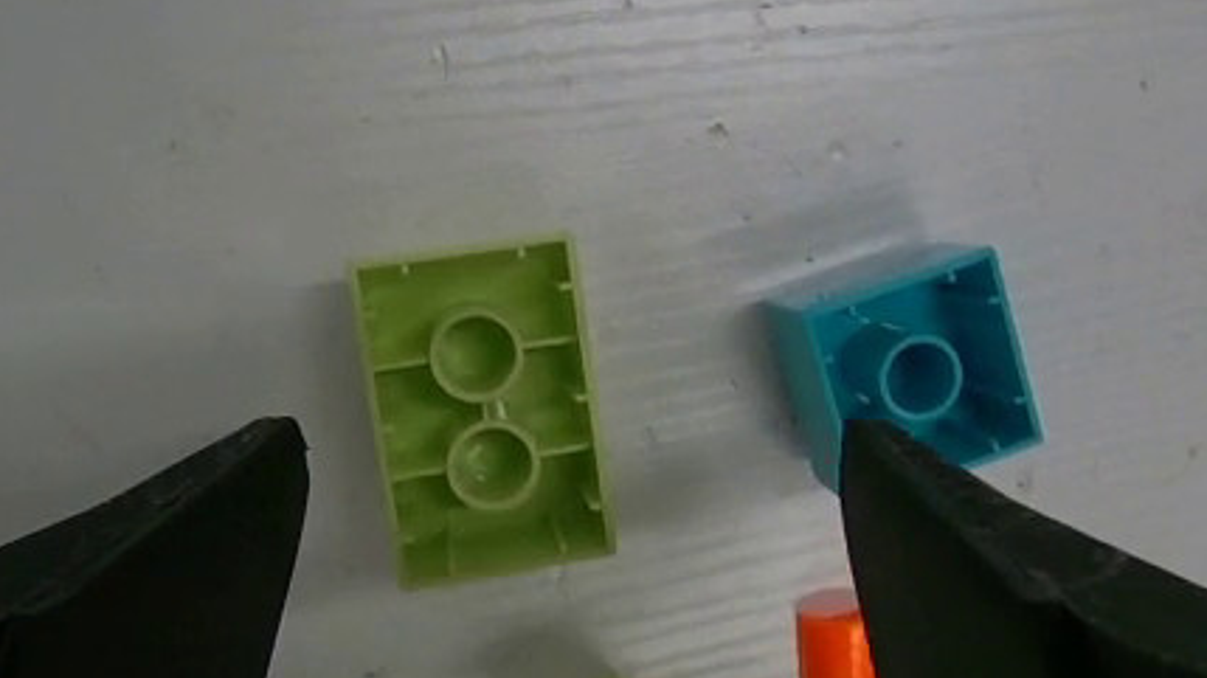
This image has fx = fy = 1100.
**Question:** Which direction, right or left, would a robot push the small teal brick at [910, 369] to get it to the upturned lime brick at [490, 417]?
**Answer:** Left.

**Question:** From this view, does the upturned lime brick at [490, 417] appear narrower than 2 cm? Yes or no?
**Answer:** No.

